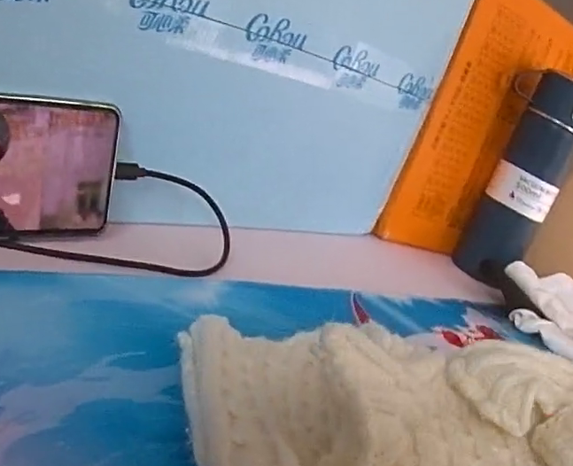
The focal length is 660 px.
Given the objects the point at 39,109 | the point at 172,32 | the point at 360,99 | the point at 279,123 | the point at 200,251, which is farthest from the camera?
the point at 360,99

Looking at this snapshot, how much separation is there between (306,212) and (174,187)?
0.471 ft

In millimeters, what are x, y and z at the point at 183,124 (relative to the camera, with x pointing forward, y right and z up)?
(401, -62, 68)

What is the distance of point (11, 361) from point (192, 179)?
0.718 feet

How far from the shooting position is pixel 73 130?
0.339 meters

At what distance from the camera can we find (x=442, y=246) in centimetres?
66.9

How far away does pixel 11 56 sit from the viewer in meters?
0.305

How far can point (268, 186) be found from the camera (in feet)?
1.586

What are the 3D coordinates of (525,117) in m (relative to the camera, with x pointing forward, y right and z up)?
(0.609, 0.229, 0.120)

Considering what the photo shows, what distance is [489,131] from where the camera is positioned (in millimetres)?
636

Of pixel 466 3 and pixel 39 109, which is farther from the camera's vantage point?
pixel 466 3

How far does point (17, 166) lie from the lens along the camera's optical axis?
31.9 centimetres

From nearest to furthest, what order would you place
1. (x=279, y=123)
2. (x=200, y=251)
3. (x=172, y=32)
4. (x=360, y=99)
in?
(x=172, y=32) < (x=200, y=251) < (x=279, y=123) < (x=360, y=99)

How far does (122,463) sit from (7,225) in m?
0.172

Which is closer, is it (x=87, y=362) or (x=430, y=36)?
(x=87, y=362)

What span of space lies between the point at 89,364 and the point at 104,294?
0.219 feet

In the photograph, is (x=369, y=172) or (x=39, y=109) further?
(x=369, y=172)

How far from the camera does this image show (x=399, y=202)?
0.615 metres

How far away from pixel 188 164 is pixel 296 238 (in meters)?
0.126

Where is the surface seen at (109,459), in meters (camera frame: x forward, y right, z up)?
(0.198, -0.057, -0.071)

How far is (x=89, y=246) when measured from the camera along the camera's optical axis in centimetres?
35.5

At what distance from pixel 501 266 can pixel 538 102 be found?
0.166 meters

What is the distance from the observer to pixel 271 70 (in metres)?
0.432
